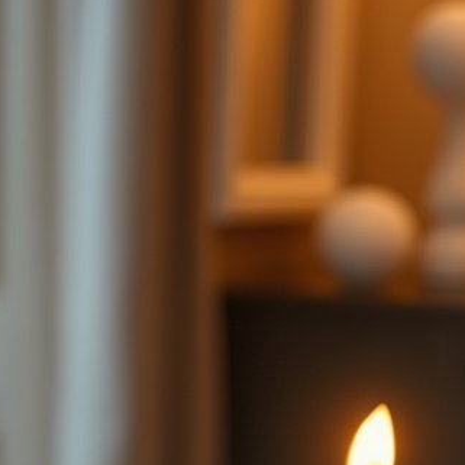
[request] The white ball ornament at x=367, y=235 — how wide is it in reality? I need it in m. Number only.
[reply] 0.10
